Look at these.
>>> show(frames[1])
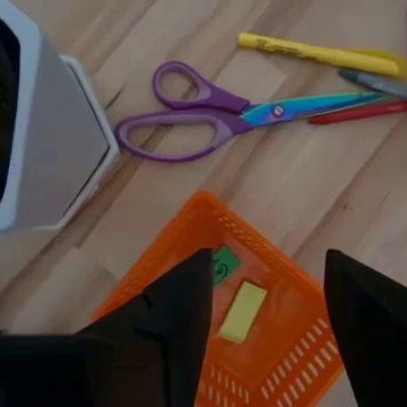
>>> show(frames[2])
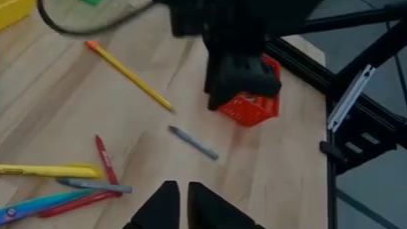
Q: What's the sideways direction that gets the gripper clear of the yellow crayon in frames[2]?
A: right
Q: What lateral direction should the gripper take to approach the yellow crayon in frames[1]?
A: right
